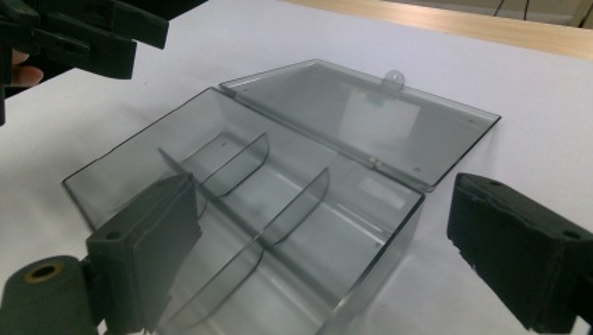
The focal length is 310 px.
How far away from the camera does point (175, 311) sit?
0.17 metres

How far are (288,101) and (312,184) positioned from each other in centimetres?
12.7

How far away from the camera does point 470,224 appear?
7.7 cm

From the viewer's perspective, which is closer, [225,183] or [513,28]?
[225,183]

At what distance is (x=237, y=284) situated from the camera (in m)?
0.17

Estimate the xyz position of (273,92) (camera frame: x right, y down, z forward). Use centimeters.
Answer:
(-2.2, -7.3, 29.9)

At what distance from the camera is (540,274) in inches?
2.32

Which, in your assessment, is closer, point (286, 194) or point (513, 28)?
point (286, 194)

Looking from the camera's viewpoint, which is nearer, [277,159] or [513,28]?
[277,159]

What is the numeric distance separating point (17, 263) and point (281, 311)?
194 mm

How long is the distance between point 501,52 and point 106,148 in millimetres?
380

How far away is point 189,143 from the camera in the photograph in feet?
0.82

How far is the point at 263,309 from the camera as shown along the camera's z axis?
0.16 meters

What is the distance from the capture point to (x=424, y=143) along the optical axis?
0.22 meters

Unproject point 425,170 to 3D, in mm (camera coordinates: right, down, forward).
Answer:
(89, 3, 208)

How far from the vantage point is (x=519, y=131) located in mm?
217

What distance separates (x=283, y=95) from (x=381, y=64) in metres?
0.10
